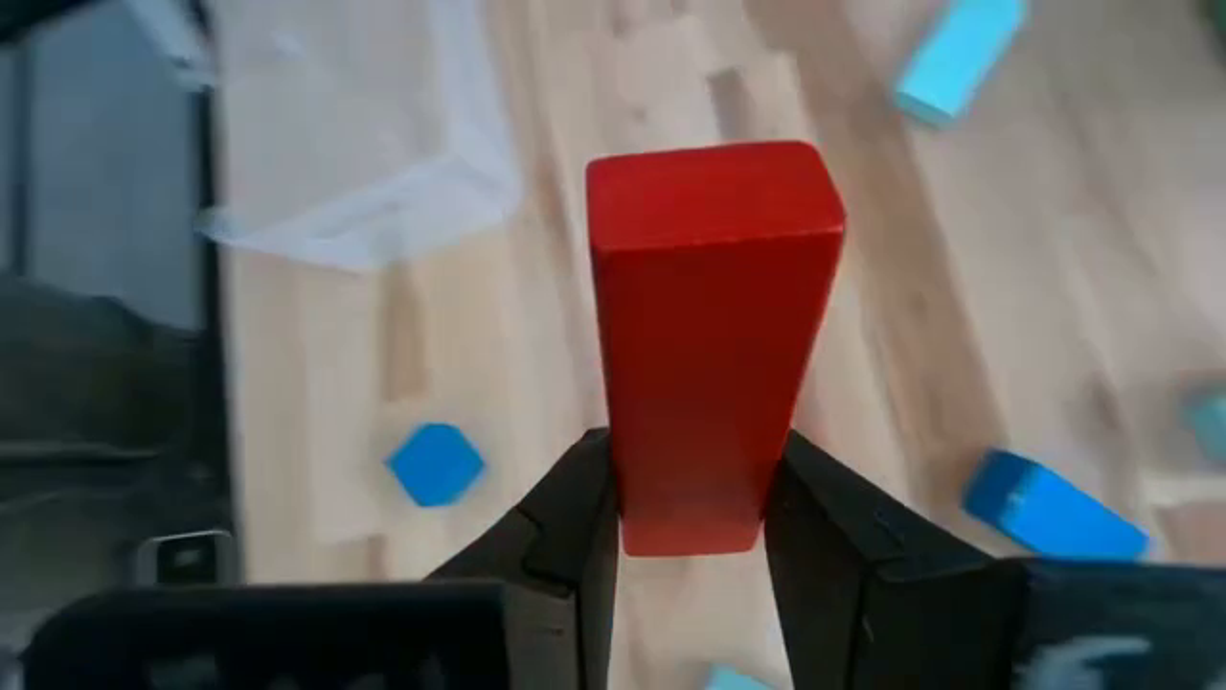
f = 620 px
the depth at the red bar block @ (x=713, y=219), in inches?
around 2.4 in
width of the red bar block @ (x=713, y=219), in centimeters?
around 2.4 cm
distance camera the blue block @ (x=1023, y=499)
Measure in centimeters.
around 24.1 cm
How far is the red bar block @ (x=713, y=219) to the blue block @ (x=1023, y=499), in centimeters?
around 24.4 cm
